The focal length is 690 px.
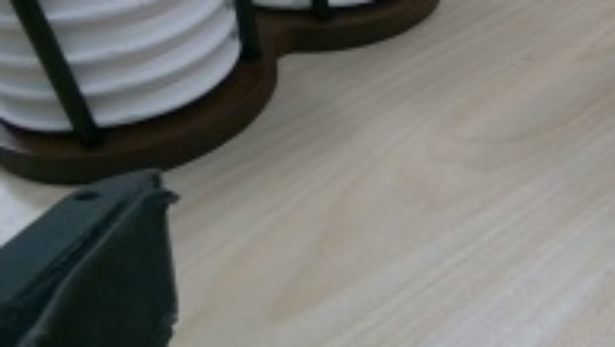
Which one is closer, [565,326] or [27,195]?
[565,326]

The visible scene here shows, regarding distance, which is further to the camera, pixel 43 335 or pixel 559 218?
pixel 559 218

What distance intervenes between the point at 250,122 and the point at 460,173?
75 millimetres

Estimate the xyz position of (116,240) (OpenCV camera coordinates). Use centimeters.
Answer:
(-2.2, 0.8, 8.4)

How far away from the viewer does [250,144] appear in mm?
233

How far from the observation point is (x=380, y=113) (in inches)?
9.42

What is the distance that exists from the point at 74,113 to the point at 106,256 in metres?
0.141

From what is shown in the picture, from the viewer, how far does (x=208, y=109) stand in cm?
23.1

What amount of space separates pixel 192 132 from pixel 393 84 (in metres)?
0.075

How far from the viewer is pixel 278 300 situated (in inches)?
7.11

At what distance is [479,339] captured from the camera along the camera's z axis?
0.164m

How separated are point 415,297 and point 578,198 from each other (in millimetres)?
60

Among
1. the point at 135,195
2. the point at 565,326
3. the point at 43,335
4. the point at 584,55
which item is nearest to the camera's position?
the point at 43,335

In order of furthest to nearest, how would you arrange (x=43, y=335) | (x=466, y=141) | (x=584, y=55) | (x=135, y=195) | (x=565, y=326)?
(x=584, y=55)
(x=466, y=141)
(x=565, y=326)
(x=135, y=195)
(x=43, y=335)

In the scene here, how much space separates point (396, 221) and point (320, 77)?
82 millimetres

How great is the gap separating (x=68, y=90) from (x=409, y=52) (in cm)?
12.5

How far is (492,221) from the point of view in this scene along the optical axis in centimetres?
19.3

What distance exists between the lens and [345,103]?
24.6 cm

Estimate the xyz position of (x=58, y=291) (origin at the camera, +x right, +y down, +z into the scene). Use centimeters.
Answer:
(-2.4, 1.2, 7.4)

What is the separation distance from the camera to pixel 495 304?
0.171 metres

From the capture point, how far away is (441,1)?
11.79 inches

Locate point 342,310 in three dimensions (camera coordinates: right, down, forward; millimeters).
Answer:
(9, 34, 175)
